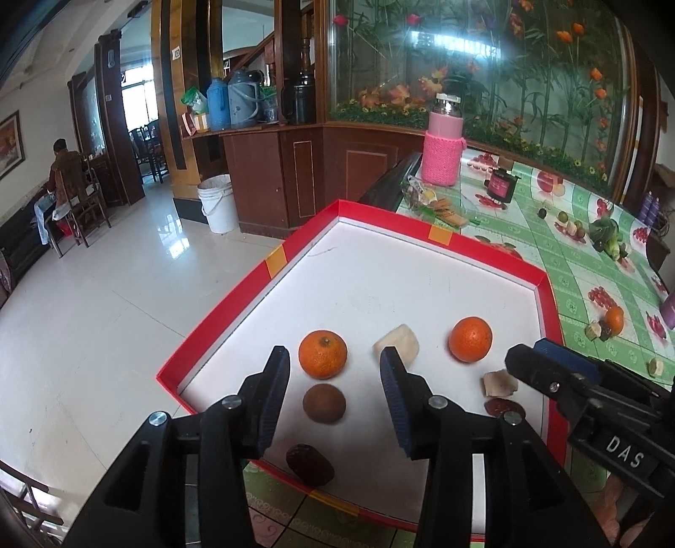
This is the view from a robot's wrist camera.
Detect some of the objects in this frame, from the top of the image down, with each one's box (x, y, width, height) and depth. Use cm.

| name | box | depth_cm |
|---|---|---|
| black thermos | [282, 38, 34, 86] | 113.4 |
| blue plastic jug | [229, 69, 36, 60] | 107.5 |
| blue plastic jug | [207, 78, 24, 53] | 121.2 |
| pink bottle | [428, 93, 36, 46] | 36.7 |
| wooden chair | [143, 120, 25, 54] | 261.7 |
| wooden chair | [129, 128, 34, 55] | 268.7 |
| white plastic bucket | [197, 175, 41, 59] | 154.8 |
| red and white tray | [157, 201, 410, 329] | 23.8 |
| dark red date | [484, 398, 42, 21] | 13.5 |
| dark red date | [286, 444, 49, 43] | 10.8 |

